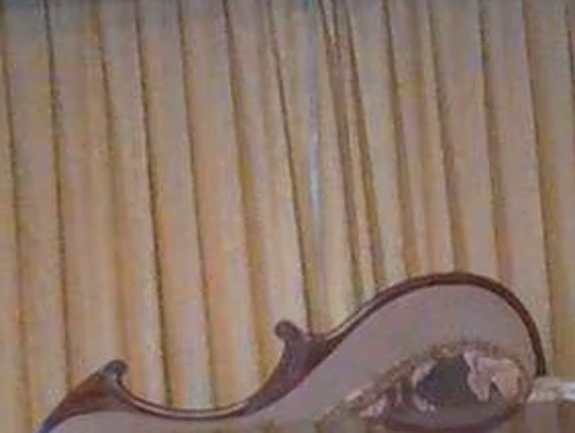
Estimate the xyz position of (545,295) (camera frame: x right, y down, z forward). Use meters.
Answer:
(1.010, 0.307, 3.075)

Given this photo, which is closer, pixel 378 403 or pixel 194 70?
pixel 378 403

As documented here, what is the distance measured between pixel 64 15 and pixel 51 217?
79.2 cm

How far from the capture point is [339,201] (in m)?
3.129

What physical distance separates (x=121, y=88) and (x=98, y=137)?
210 millimetres

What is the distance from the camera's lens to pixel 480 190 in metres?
3.146

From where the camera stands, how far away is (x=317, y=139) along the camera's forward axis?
3.164m

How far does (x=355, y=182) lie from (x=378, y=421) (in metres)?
1.912

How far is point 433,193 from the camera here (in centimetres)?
314.9

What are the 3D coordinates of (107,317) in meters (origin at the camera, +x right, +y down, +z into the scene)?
(-0.698, 0.395, 3.102)

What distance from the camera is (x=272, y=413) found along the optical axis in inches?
97.94

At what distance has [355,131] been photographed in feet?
10.412

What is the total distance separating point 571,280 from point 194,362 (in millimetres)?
1511

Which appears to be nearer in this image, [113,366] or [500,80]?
[113,366]

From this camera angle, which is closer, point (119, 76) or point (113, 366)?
point (113, 366)

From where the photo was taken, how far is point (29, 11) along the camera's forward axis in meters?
3.265

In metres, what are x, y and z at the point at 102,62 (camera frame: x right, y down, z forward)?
(-0.714, -0.590, 3.226)

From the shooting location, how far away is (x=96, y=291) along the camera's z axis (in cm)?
311.6

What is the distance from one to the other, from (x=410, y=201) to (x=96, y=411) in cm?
143.3

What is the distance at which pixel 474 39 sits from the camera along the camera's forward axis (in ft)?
10.564

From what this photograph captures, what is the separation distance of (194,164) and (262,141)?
0.902ft
